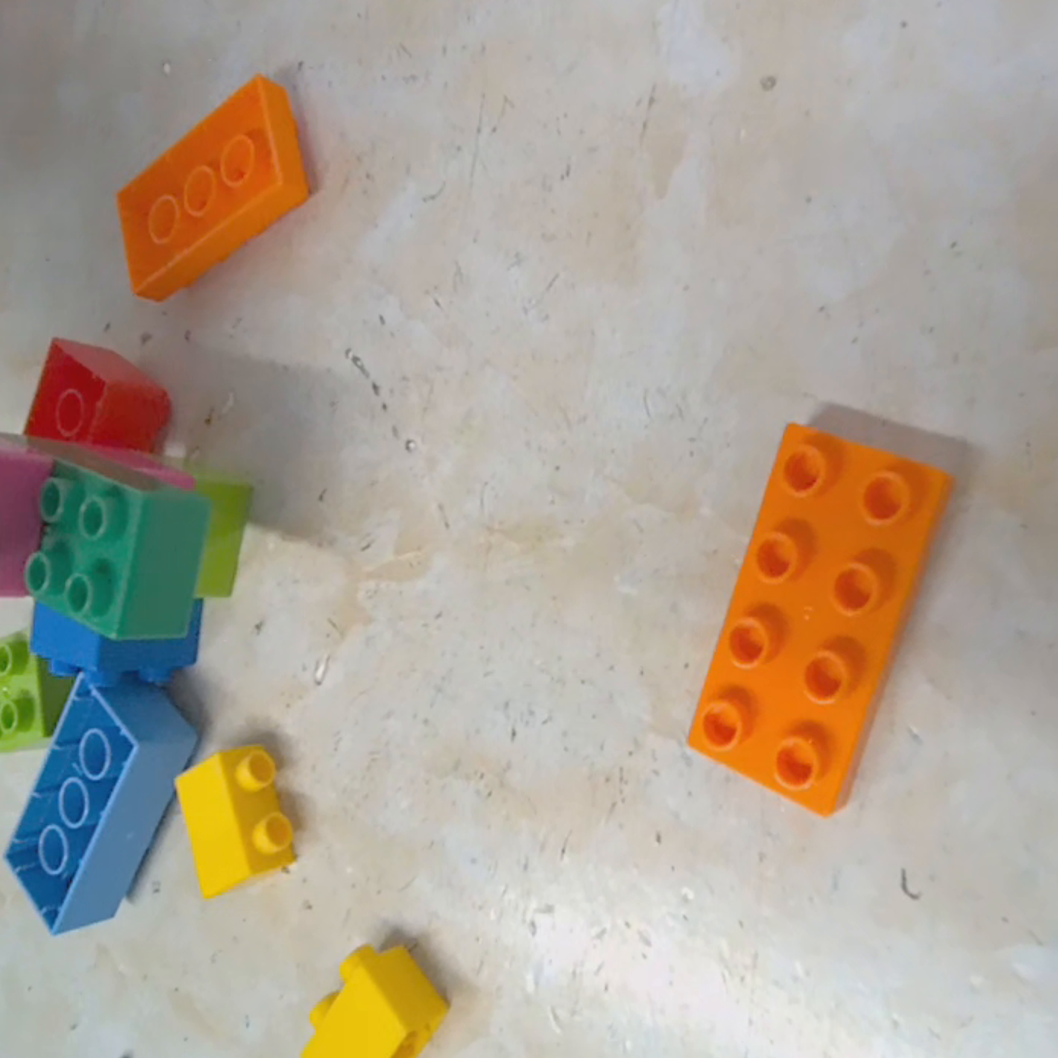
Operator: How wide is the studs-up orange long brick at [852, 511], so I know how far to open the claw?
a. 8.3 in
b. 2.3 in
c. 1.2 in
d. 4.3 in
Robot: c
